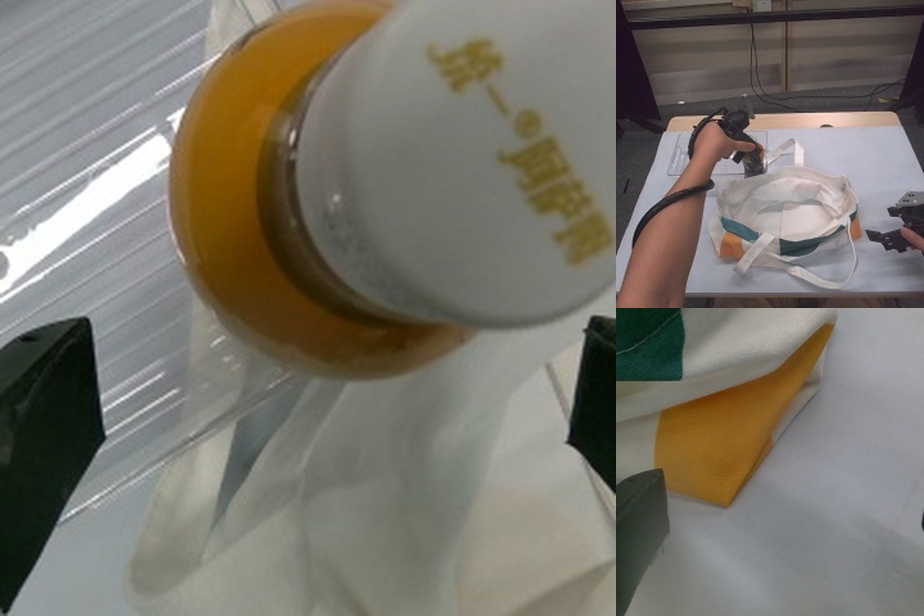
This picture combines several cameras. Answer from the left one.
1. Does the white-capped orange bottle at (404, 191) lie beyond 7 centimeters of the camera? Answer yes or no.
No
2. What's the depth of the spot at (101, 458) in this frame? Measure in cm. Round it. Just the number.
21
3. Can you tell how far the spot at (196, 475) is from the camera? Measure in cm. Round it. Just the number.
20
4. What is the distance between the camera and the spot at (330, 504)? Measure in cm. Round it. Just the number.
20
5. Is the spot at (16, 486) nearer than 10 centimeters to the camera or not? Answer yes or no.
Yes
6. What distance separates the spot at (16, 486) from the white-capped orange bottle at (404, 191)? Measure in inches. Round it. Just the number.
2
